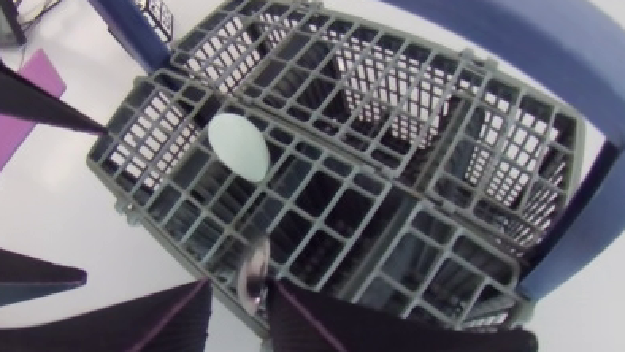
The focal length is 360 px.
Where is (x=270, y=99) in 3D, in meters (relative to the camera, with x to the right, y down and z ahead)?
(-0.019, -0.036, 0.163)

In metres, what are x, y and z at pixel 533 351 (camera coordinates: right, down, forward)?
(0.034, 0.025, 0.042)

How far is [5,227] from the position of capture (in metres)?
0.342

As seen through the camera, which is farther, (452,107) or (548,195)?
(452,107)

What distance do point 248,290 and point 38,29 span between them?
86.3 cm

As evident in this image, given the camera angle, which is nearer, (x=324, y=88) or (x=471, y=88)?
(x=471, y=88)

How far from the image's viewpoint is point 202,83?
0.583 ft

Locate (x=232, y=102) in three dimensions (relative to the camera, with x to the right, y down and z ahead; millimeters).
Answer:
(-37, -35, 165)

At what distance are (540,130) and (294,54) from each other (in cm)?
21.1

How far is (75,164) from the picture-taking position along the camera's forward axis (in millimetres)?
353

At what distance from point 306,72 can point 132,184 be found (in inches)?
4.11

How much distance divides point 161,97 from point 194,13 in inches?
11.66

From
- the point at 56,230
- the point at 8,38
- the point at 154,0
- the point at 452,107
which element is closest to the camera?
the point at 452,107

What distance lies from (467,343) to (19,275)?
16.8 cm

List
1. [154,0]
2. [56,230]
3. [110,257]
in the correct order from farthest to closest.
1. [154,0]
2. [56,230]
3. [110,257]

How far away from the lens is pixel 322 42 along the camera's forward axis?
0.174m

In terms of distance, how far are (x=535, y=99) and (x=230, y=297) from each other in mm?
151

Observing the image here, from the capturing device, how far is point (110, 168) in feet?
0.575

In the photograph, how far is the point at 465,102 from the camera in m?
0.143

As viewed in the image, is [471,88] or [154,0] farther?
[154,0]

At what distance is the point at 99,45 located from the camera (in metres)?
0.459

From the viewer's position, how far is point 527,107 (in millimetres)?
137

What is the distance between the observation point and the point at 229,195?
149mm
